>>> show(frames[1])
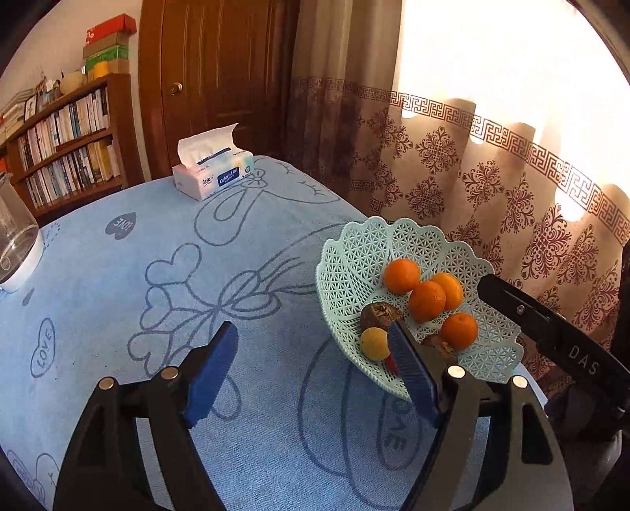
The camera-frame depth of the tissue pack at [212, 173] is 35.7 cm.
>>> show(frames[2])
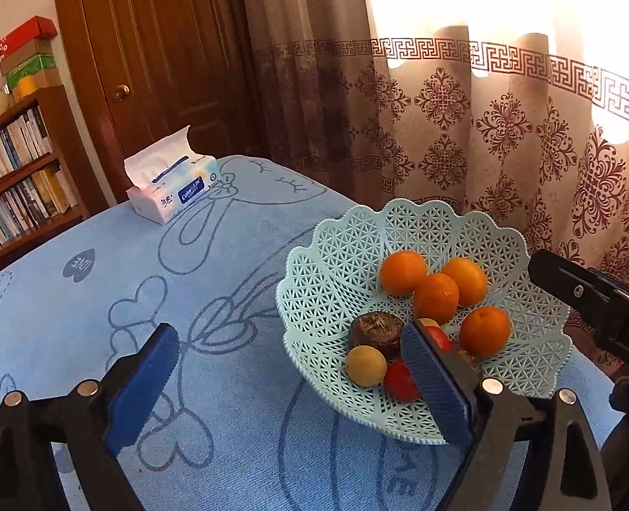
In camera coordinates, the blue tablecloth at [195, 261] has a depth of 31.6 cm.
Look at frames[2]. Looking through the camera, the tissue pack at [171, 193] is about 38.2 cm away.
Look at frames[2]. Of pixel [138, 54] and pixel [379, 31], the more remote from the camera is pixel [138, 54].
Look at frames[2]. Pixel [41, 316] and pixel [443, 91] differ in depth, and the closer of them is pixel [41, 316].
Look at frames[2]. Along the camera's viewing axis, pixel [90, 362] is 21.7 cm out.
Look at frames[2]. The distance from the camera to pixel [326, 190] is 41.5 cm.
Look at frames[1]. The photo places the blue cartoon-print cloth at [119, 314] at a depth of 19.4 cm.
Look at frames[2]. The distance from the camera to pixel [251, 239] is 33.5 cm.
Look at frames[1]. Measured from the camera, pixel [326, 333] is 21.5 cm away.
